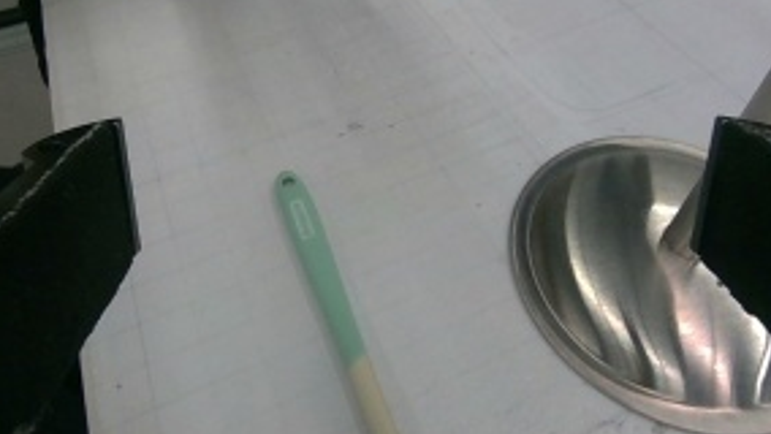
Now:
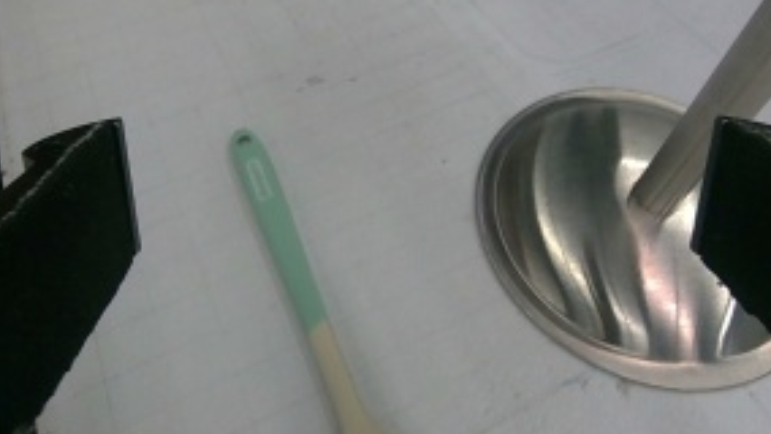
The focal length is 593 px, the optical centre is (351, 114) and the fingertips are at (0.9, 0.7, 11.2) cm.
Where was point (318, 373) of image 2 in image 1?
[357, 406]
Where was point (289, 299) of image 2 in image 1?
[330, 333]
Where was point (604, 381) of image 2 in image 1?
[638, 424]
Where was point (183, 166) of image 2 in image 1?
[230, 205]
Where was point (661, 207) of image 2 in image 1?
[692, 252]
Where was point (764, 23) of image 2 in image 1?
out of view
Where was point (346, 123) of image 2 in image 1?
[384, 167]
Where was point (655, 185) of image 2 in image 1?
[685, 230]
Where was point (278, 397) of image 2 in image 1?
[319, 428]
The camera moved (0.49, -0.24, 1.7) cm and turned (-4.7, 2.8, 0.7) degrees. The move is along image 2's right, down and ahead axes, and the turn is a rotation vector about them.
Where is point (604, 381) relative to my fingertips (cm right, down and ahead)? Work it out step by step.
In image 1: (638, 424)
Lens distortion: small
Without the rotation = (638, 424) rotated by (4.7, -2.8, -0.7) degrees = (596, 356)
Shift in y = 356 − 381 = -25 px
Pixels from centre = 356 − 114 = 242 px
Depth = (focal length × move down − pixels from centre × move ahead) / shift = (593 × (-0.24) − 242 × 1.7) / (-25) = (-142.32 − 411.4) / (-25) = -553.72 / (-25) = 22.1 cm
Right of the camera = (x − centre x) × depth / focal length = (604 − 351) × 22.1 / 593 = 9.4 cm
Down from the camera = (y − centre y) × depth / focal length = (381 − 114) × 22.1 / 593 = 10.0 cm
From the fingertips = (right, down, depth) − fingertips = (9.4, 10.0, 22.1) − (0.9, 0.7, 11.2) = (8.5, 9.3, 10.9) cm
Between the fingers? no
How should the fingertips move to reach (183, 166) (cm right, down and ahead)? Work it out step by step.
In image 1: (230, 205)
Lens distortion: small
Without the rotation = (230, 205) rotated by (4.7, -2.8, -0.7) degrees = (202, 158)
Shift in x = 202 − 183 = 19 px
Pixels from centre = 202 − 351 = -149 px
Depth = (focal length × move right − pixels from centre × move ahead) / shift = (593 × 0.49 − (-149) × 1.7) / 19 = (290.57 − (-253.3)) / 19 = 543.87 / 19 = 28.6 cm
Right of the camera = (x − centre x) × depth / focal length = (183 − 351) × 28.6 / 593 = -8.1 cm
Down from the camera = (y − centre y) × depth / focal length = (166 − 114) × 28.6 / 593 = 2.5 cm
From the fingertips = (right, down, depth) − fingertips = (-8.1, 2.5, 28.6) − (0.9, 0.7, 11.2) = (-9.0, 1.8, 17.4) cm
Between the fingers? no
